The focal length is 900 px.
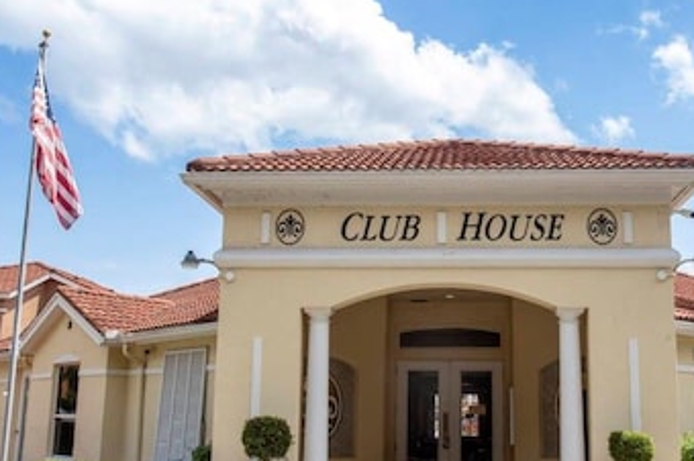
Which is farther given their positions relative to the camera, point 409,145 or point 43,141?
point 409,145

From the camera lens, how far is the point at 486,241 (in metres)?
12.8

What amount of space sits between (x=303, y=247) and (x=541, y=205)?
3.49m

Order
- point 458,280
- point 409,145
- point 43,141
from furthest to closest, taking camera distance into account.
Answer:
point 409,145 → point 458,280 → point 43,141

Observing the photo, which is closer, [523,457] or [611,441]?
[611,441]

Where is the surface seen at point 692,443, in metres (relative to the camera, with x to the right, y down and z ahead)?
(5.02, 3.10, 12.75)

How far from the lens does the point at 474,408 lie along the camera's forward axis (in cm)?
1698

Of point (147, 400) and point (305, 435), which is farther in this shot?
point (147, 400)

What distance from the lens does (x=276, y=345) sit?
508 inches

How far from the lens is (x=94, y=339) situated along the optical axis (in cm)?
1738

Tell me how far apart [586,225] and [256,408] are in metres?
5.33

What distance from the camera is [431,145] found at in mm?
15070

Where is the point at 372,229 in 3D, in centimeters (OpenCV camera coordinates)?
(38, -1, 1305)

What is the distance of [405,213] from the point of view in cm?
1304

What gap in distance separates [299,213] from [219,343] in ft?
7.12

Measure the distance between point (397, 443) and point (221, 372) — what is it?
5.45 metres

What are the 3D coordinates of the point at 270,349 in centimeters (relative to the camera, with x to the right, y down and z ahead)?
(-106, 169, 1291)

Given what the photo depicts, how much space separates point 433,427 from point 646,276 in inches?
244

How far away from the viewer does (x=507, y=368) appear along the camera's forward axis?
16742 millimetres

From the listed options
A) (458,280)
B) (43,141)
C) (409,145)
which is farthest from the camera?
(409,145)

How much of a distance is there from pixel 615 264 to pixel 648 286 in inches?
21.6

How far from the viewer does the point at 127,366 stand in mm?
17758

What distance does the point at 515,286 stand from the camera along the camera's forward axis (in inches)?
498
